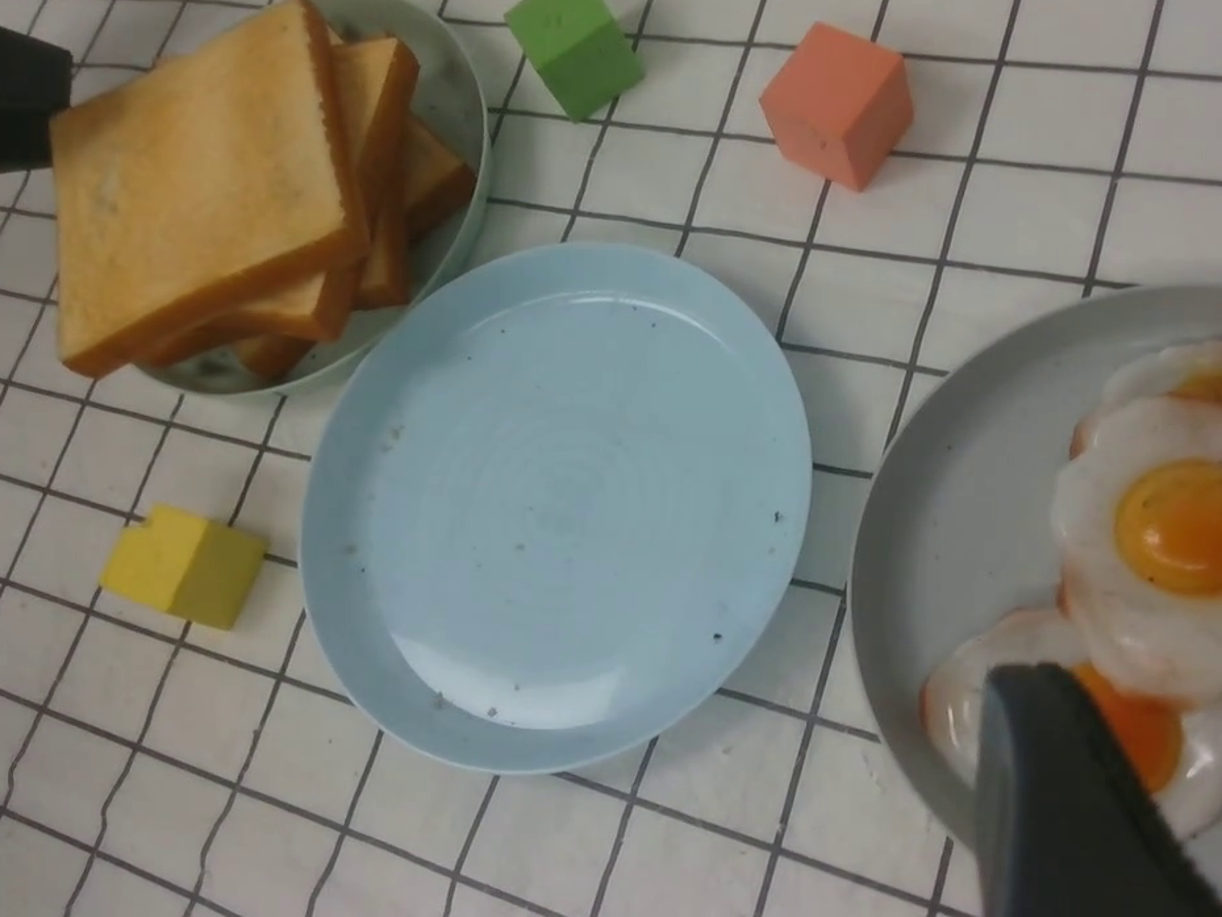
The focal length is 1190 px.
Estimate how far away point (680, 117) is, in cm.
46.5
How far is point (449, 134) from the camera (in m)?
0.49
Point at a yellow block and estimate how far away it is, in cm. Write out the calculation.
Position in the image: (182, 565)
Edge pixels: (165, 612), (200, 517)
Span in the image = sqrt((200 - 165)^2 + (612 - 517)^2) = 101 px
True span: about 3.5 cm
Distance = focal length * true span / span in the image = 1190 * 3.5 / 101 = 41.2 cm
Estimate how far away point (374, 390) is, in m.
0.45
